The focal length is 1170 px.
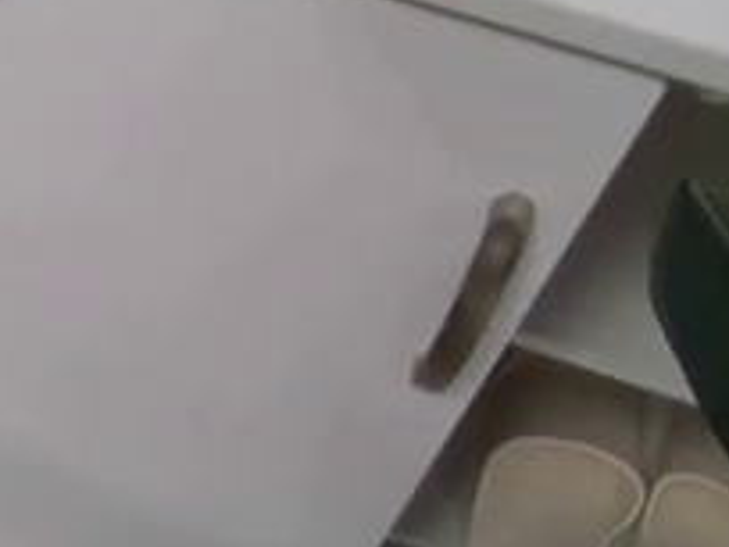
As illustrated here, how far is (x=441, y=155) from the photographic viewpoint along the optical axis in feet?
1.094

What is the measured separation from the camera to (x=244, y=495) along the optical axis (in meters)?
0.535

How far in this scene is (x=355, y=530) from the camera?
53.4cm

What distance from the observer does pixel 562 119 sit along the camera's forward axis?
314 mm

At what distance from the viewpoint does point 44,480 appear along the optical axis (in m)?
0.585

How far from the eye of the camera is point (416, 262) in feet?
1.222

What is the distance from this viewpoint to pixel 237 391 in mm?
460

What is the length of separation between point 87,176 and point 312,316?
92mm

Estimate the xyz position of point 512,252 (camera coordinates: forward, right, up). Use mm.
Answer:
(345, 40, 6)

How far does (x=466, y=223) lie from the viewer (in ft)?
1.156

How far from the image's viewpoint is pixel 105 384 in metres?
0.482

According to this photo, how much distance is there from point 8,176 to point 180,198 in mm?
62

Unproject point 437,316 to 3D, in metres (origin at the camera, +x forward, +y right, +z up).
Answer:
(0.392, 0.022, -0.014)

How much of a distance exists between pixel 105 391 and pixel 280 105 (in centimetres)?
20.4

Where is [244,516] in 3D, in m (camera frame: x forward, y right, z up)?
(0.556, -0.058, -0.116)
